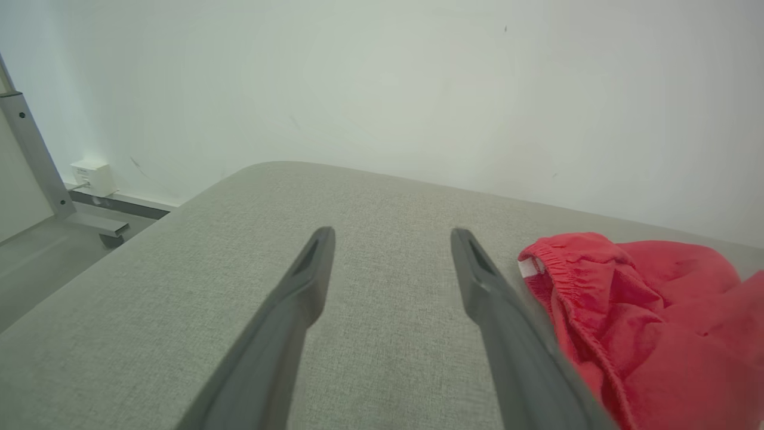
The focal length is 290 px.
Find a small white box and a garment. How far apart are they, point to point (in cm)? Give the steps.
Small white box: at (91, 171), depth: about 76.6 cm
Garment: at (656, 312), depth: about 21.3 cm
Offset in the image plane: about 103.6 cm
Depth offset = 76.6 - 21.3 = 55.3 cm
Distance = sqrt(offset in the image plane^2 + depth offset^2) = sqrt(103.6^2 + 55.3^2) = 117.4 cm
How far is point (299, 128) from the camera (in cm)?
66.0
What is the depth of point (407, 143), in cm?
63.8
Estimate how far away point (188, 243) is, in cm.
29.6
